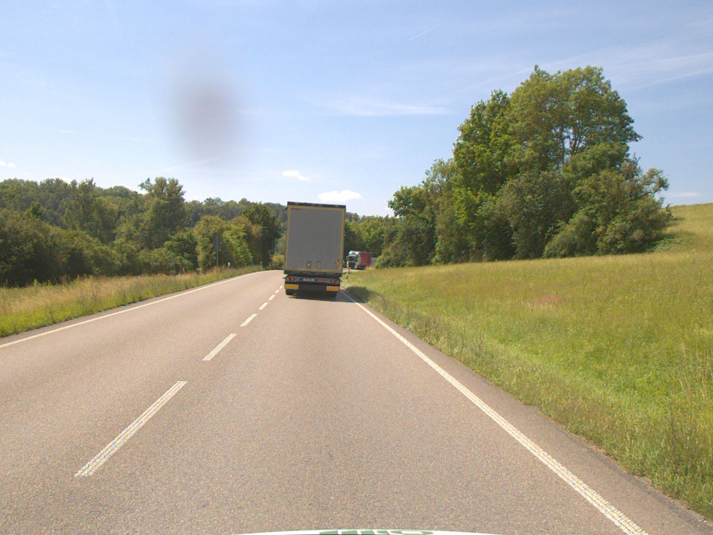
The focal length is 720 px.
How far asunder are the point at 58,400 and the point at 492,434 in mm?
4526

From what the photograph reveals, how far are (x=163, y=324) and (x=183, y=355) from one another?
498 centimetres

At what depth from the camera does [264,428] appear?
654cm

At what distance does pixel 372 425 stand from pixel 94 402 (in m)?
3.04

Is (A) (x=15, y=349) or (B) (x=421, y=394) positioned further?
(A) (x=15, y=349)

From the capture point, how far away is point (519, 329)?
17.1 metres

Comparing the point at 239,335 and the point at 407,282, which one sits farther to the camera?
the point at 407,282

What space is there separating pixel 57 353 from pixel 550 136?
67115mm

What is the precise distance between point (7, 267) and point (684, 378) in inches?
2858

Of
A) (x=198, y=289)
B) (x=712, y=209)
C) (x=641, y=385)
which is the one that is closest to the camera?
(x=641, y=385)

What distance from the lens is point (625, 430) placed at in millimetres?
6335

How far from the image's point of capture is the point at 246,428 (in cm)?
653

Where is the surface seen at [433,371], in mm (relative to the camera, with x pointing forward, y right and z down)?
(10343, 1108, 1416)

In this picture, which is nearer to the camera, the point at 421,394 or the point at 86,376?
the point at 421,394

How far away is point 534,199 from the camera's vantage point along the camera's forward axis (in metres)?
66.2

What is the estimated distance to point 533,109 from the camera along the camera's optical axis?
228ft

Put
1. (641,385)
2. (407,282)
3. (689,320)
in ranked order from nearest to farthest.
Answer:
(641,385), (689,320), (407,282)

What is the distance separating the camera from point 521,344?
14.1 m

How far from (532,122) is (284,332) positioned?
63.2 meters

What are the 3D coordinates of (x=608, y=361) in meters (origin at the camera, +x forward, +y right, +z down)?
(11.43, 3.95, 1.42)

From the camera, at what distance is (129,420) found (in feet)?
21.9

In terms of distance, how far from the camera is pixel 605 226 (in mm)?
55435

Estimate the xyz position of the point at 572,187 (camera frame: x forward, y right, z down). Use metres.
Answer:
(66.63, 19.86, -7.05)
